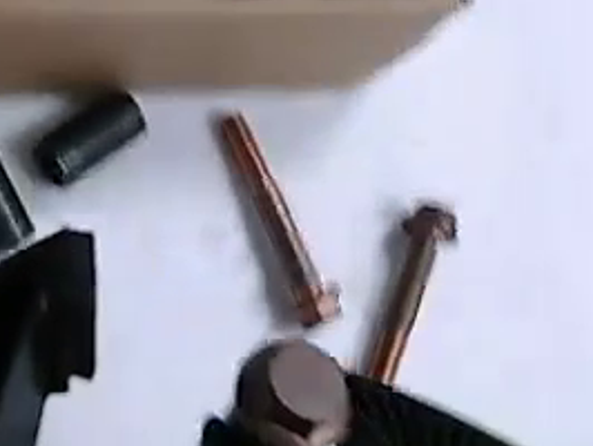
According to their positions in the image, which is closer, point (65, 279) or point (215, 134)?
point (65, 279)

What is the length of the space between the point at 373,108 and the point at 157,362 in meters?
0.125

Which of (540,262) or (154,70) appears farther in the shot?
(540,262)

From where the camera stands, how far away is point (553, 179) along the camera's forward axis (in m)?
0.396

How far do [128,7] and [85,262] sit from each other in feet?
0.519

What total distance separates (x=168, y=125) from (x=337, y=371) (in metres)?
0.165

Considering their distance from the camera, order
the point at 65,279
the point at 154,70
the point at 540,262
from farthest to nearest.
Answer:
1. the point at 540,262
2. the point at 154,70
3. the point at 65,279

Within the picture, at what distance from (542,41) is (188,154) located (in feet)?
0.528

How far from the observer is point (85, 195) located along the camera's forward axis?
317 mm

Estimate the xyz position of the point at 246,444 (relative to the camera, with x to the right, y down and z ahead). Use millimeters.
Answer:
(-9, 39, 186)

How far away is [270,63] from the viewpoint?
12.94 inches

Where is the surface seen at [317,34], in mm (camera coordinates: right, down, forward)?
(7, -58, 312)

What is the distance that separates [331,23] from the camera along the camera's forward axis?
0.304 m

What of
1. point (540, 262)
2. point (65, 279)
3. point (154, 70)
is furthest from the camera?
point (540, 262)

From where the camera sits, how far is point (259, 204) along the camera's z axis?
0.337 meters

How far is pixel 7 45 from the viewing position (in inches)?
10.71

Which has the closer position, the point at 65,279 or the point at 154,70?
the point at 65,279

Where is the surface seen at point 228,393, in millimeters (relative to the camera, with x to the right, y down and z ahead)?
(-21, 53, 321)

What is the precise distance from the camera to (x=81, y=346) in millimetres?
125

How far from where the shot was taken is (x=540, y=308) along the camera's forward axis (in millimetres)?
378

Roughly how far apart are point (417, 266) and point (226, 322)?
0.225 ft

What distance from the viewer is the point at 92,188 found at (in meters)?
0.319

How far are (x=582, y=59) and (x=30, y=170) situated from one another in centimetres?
23.0
